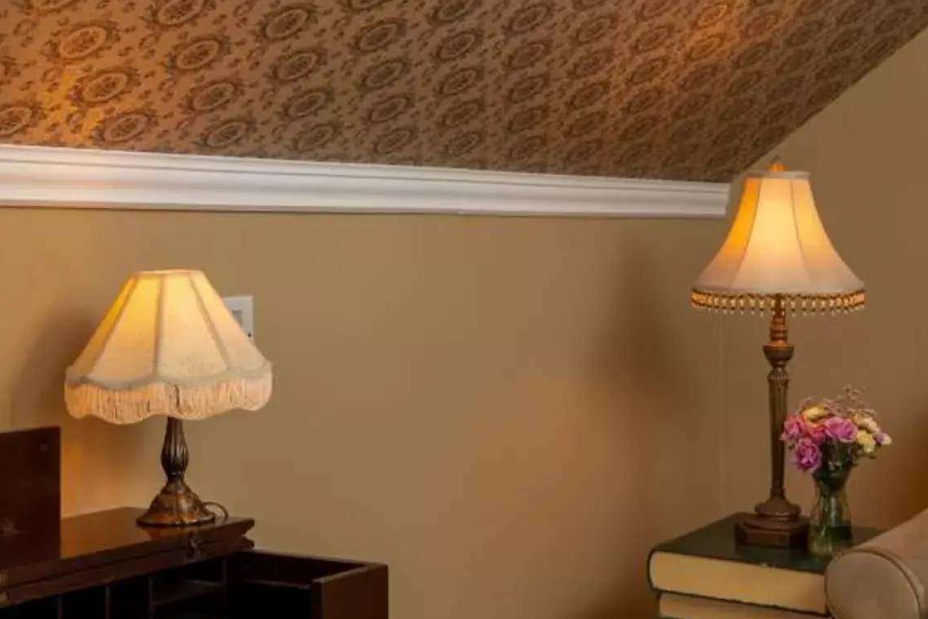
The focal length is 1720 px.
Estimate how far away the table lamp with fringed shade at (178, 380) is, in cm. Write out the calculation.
Opposite edges: (172, 268), (172, 528)
Real span ≈ 35.1 cm
Span in pixels = 528 − 268 = 260 px
Distance = focal length × real span / span in pixels = 1720 × 35.1 / 260 = 232.2 cm
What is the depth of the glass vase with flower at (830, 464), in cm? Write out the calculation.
Opposite edges: (831, 397), (830, 558)
Real span ≈ 32.5 cm
Span in pixels = √((831 − 830)² + (558 − 397)²) = 161 px
Distance = focal length × real span / span in pixels = 1720 × 32.5 / 161 = 347.2 cm
